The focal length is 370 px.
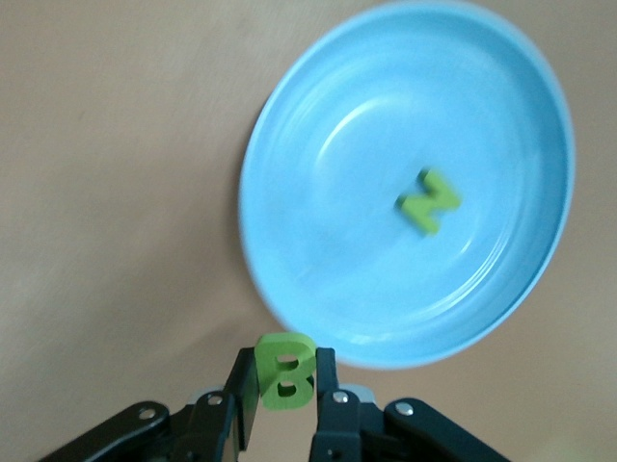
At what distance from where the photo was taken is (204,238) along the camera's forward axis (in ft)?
0.674

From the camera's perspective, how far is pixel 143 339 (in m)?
0.212

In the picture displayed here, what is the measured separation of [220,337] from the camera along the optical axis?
222 mm

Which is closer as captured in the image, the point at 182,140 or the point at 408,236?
the point at 182,140

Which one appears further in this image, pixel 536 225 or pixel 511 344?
pixel 511 344

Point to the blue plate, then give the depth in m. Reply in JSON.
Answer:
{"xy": [318, 144], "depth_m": 0.204}

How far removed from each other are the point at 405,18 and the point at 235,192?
122 mm

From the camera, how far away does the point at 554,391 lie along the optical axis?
0.297 meters

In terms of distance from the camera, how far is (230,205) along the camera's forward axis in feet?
0.670

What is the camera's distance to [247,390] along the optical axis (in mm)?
133

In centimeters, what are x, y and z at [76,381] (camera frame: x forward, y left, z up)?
(20.9, 13.2, -8.5)

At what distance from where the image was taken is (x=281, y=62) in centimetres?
19.3

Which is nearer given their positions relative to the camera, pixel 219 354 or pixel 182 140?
pixel 182 140

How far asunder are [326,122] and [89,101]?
11.7cm

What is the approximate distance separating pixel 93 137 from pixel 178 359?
13.1 centimetres

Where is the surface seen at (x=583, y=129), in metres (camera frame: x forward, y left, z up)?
(0.244, -0.180, 0.068)

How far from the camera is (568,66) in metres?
0.231

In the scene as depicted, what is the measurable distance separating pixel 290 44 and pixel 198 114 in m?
0.060
